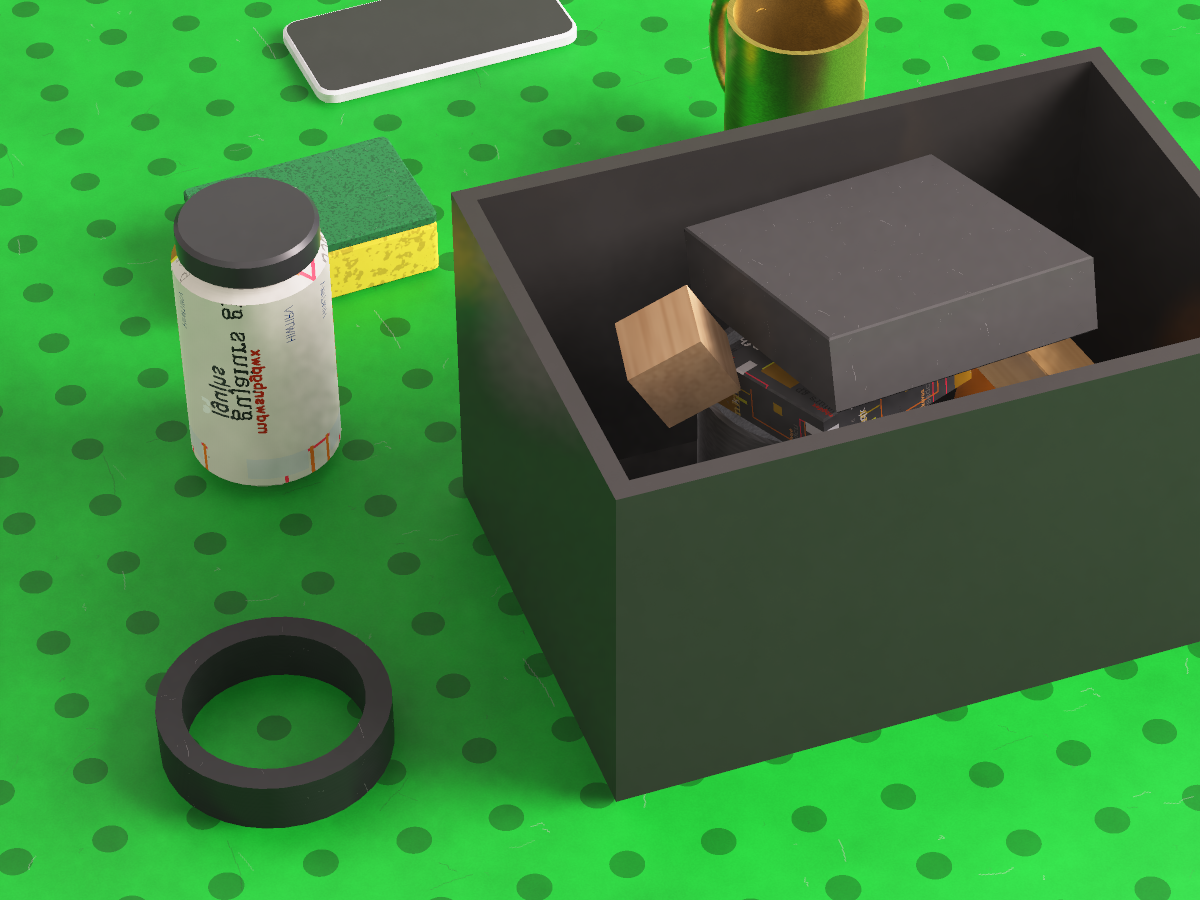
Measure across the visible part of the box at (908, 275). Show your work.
Physical size ≈ 13.8 cm
Opposite edges: (732, 328), (1053, 232)
Size in pixels = √((1053 − 732)² + (328 − 232)²) = 335 px
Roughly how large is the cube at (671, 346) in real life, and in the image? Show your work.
Physical size ≈ 4.8 cm
Opposite edges: (649, 305), (705, 408)
Size in pixels = √((705 − 649)² + (408 − 305)²) = 117 px
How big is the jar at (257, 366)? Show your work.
Physical size ≈ 14.1 cm
Opposite edges: (243, 177), (266, 485)
Size in pixels = √((266 − 243)² + (485 − 177)²) = 309 px
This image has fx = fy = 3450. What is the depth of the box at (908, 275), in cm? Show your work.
Distance = focal length × physical size ÷ size in pixels = 3450 × 13.8 ÷ 335 = 142.1 cm
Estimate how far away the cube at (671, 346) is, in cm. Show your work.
Distance = focal length × physical size ÷ size in pixels = 3450 × 4.8 ÷ 117 = 141.5 cm
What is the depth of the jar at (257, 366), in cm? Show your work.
Distance = focal length × physical size ÷ size in pixels = 3450 × 14.1 ÷ 309 = 157.4 cm
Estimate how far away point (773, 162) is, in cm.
148.1
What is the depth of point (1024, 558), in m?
1.406
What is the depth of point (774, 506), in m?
1.334
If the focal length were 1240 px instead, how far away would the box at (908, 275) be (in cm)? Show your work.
Distance = focal length × physical size ÷ size in pixels = 1240 × 13.8 ÷ 335 = 51.1 cm
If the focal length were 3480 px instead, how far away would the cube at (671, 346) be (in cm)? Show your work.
Distance = focal length × physical size ÷ size in pixels = 3480 × 4.8 ÷ 117 = 142.8 cm
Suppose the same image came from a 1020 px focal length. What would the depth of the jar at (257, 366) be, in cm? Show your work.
Distance = focal length × physical size ÷ size in pixels = 1020 × 14.1 ÷ 309 = 46.5 cm
